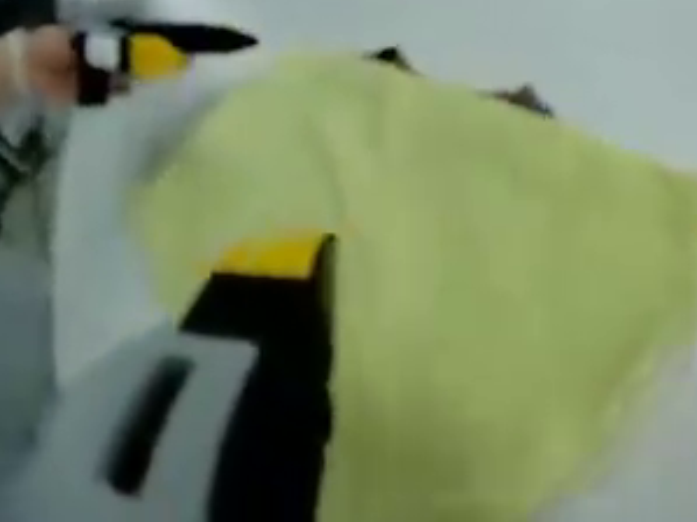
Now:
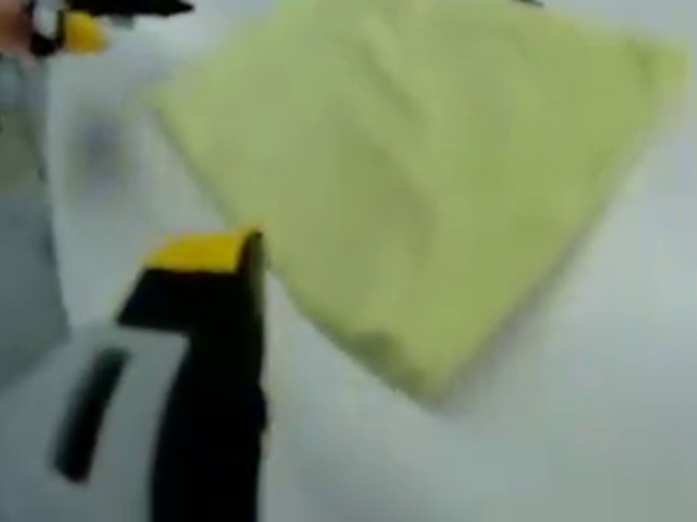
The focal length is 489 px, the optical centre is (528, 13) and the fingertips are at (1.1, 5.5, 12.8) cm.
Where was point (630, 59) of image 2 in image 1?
[666, 200]
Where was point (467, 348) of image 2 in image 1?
out of view
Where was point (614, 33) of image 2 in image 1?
[642, 163]
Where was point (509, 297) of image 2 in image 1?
out of view
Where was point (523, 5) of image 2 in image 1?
[525, 112]
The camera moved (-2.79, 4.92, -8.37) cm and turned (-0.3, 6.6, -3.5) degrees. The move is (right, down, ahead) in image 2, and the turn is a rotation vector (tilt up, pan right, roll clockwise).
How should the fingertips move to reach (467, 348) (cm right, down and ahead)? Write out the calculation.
Match in image 1: out of view, so can't triangulate
Estimated depth ≈ 14.0 cm
Right of the camera ≈ -2.1 cm
Down from the camera ≈ 11.6 cm
From the fingertips = (right, down, depth) − fingertips = (-2.1, 11.6, 14.0) − (1.1, 5.5, 12.8) = (-3.2, 6.1, 1.2) cm
Between the fingers? no
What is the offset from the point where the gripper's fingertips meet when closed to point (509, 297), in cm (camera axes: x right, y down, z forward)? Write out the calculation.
Match in image 1: out of view, so can't triangulate
Estimated depth ≈ 15.2 cm
Right of the camera ≈ -0.7 cm
Down from the camera ≈ 10.0 cm
From the fingertips = (right, down, depth) − fingertips = (-0.7, 10.0, 15.2) − (1.1, 5.5, 12.8) = (-1.8, 4.5, 2.4) cm
Between the fingers? no
